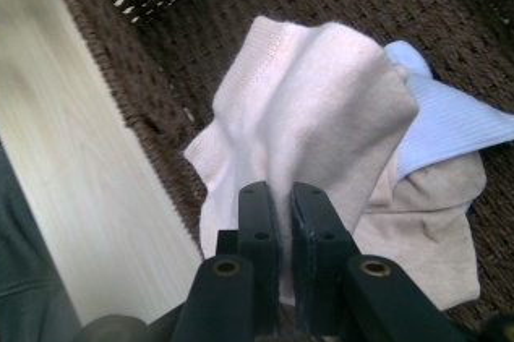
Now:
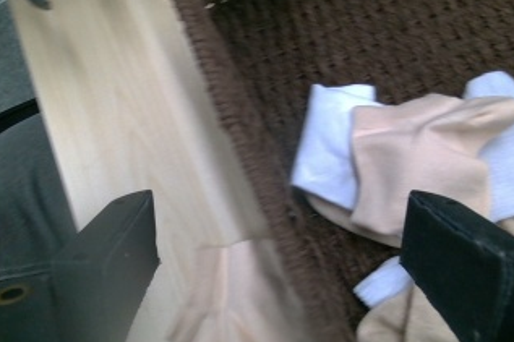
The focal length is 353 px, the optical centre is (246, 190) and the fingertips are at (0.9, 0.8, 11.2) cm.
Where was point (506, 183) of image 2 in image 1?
[409, 141]
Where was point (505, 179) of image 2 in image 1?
[408, 137]
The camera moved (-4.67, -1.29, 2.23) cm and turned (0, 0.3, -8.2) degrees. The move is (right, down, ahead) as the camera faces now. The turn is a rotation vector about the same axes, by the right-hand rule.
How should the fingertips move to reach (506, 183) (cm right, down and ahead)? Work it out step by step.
In image 1: (409, 141)
Lens distortion: small
With the camera's turn undone = (409, 141) rotated by (0, -0.3, 8.2) degrees = (412, 165)
Shift in x = 412 − 506 = -94 px
Pixels from centre = 412 − 246 = 166 px
Depth = (focal length × move right − pixels from centre × move ahead) ÷ shift = (353 × (-4.67) − 166 × 2.23) ÷ (-94) = (-1648.51 − 370.18) ÷ (-94) = -2018.69 ÷ (-94) = 21.5 cm
Right of the camera ≈ 16.0 cm
Down from the camera ≈ -0.4 cm
From the fingertips = (right, down, depth) − fingertips = (16.0, -0.4, 21.5) − (0.9, 0.8, 11.2) = (15.1, -1.2, 10.3) cm
Is that point where the fingertips would close? no
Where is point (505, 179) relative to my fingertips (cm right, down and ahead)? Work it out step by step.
In image 1: (408, 137)
Lens distortion: small
With the camera's turn undone = (408, 137) rotated by (0, -0.3, 8.2) degrees = (412, 161)
Shift in x = 412 − 505 = -93 px
Pixels from centre = 412 − 246 = 166 px
Depth = (focal length × move right − pixels from centre × move ahead) ÷ shift = (353 × (-4.67) − 166 × 2.23) ÷ (-93) = (-1648.51 − 370.18) ÷ (-93) = -2018.69 ÷ (-93) = 21.7 cm
Right of the camera ≈ 16.1 cm
Down from the camera ≈ -0.7 cm
From the fingertips = (right, down, depth) − fingertips = (16.1, -0.7, 21.7) − (0.9, 0.8, 11.2) = (15.2, -1.5, 10.5) cm
Is that point where the fingertips would close? no
